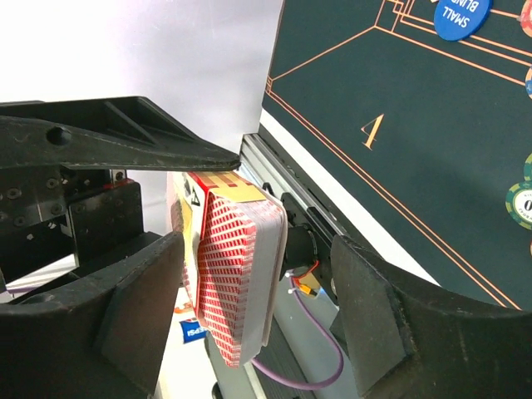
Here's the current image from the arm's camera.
1. Give the along-axis distance from the fingertip plane to the blue disc at (459,18). Measure in centimeters.
21.7 centimetres.
2. Tell me if the blue disc at (459,18) is further right than the fingers. True or false?
True.
